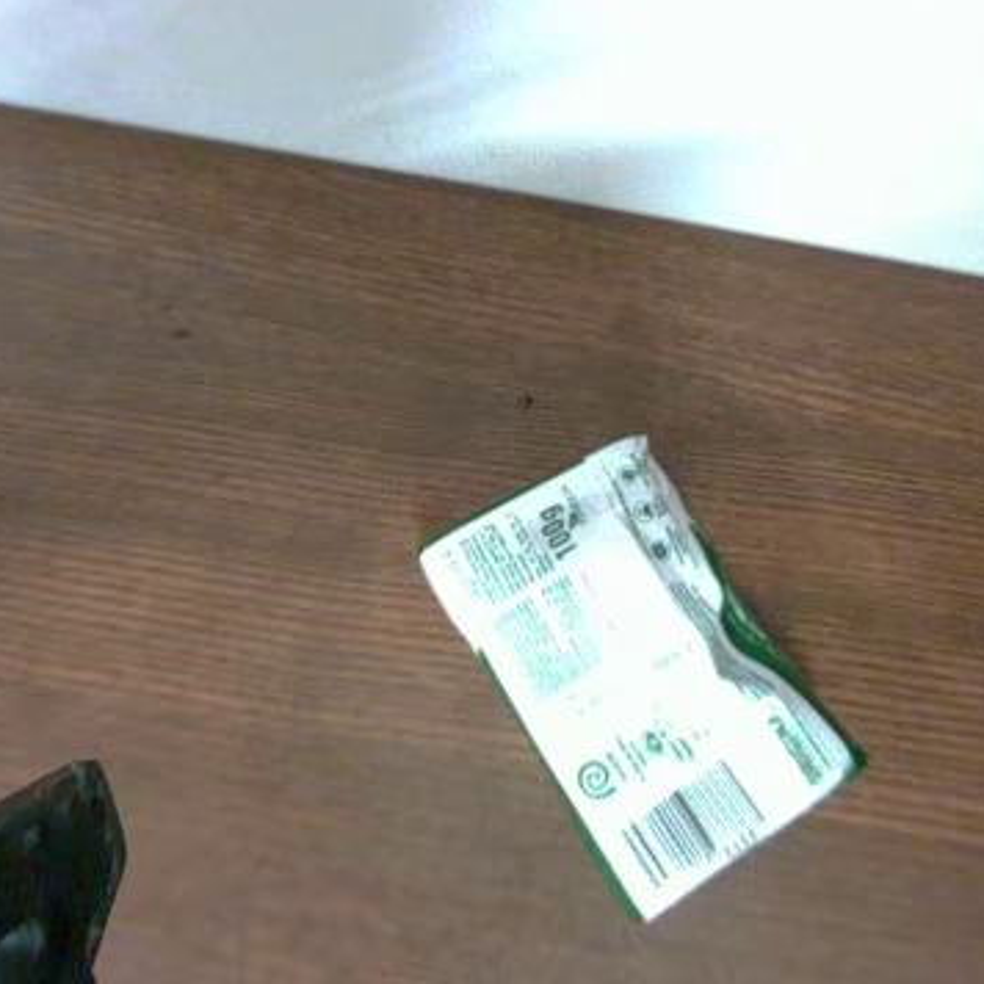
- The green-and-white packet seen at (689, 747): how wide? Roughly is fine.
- 5 cm
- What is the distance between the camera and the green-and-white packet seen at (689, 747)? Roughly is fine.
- 17 cm
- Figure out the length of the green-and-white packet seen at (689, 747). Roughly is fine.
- 8 cm
